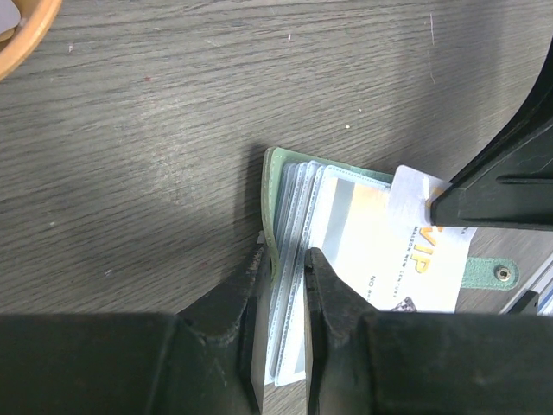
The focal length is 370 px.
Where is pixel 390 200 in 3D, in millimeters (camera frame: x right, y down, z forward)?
(56, -4, 181)

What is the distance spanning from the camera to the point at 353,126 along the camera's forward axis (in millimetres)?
182

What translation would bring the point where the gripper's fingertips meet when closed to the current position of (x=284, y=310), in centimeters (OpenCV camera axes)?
(0.1, 2.4, 0.4)

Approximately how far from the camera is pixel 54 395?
1.18 inches

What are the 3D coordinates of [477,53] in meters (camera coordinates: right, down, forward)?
(0.134, -0.102, 0.242)

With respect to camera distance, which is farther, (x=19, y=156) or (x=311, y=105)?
(x=311, y=105)

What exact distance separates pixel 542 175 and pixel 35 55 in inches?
8.10

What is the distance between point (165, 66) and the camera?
0.401 feet

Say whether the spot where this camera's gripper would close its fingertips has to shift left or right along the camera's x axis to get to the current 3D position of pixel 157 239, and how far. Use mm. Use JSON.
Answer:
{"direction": "left", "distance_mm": 44}

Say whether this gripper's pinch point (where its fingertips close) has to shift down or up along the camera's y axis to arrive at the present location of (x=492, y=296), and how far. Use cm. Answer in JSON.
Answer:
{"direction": "down", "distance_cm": 6.6}

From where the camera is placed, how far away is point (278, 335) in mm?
154

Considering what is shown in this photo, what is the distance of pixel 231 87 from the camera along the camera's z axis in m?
0.138

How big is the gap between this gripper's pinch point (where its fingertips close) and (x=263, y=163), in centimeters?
3.7

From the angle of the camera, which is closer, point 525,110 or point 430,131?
point 525,110

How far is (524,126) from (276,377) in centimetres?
16.2

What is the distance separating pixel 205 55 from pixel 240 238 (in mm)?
70

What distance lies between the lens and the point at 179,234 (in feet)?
0.450

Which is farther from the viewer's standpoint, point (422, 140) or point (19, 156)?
point (422, 140)

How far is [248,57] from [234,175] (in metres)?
0.044

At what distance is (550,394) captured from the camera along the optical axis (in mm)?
28

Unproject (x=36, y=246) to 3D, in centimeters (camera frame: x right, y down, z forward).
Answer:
(-7.0, 1.1, 11.0)

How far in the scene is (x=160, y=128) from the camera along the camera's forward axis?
12.5cm

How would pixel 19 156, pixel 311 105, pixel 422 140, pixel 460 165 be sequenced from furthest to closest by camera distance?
pixel 460 165 > pixel 422 140 > pixel 311 105 > pixel 19 156

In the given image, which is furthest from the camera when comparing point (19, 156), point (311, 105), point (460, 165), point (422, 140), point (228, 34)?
point (460, 165)

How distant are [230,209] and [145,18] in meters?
0.071

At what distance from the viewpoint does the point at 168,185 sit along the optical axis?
0.131m

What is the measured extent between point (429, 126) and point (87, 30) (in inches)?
7.39
